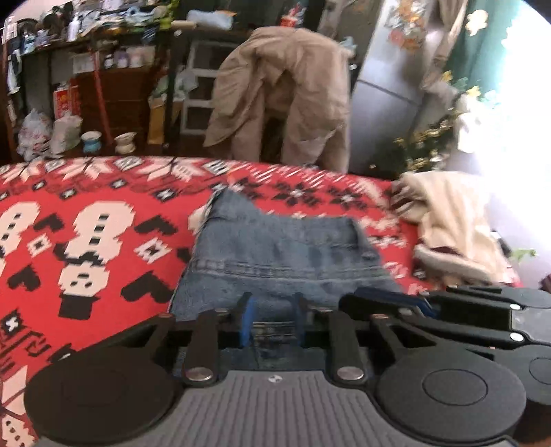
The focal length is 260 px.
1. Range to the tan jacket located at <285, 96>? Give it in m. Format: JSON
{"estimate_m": 0.838}
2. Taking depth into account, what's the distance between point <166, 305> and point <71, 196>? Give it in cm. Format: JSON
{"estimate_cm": 19.4}
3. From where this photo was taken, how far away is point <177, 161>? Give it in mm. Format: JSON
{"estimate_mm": 330}
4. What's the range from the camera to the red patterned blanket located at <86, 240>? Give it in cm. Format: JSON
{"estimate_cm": 19.5}
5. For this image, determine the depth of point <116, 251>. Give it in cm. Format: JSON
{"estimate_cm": 19.8}
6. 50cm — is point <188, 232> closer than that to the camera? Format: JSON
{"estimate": true}
